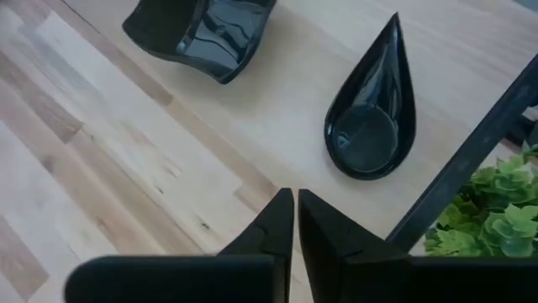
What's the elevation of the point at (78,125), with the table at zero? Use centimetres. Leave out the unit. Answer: 0.0
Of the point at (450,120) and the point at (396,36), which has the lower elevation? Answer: point at (450,120)
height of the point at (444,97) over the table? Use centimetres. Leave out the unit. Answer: 15.0
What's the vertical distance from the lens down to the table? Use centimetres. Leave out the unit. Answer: 33.1
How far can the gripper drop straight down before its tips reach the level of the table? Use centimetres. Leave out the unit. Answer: 22.0
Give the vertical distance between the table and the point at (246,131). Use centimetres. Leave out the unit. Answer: 14.7
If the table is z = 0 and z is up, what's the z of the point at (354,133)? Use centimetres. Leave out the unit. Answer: 16.5
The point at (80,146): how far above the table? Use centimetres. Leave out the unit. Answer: 0.0
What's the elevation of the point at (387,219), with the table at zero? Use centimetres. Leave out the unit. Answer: 14.9
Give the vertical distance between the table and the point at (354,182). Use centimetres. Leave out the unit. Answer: 14.9
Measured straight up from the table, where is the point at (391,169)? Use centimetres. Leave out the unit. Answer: 16.0
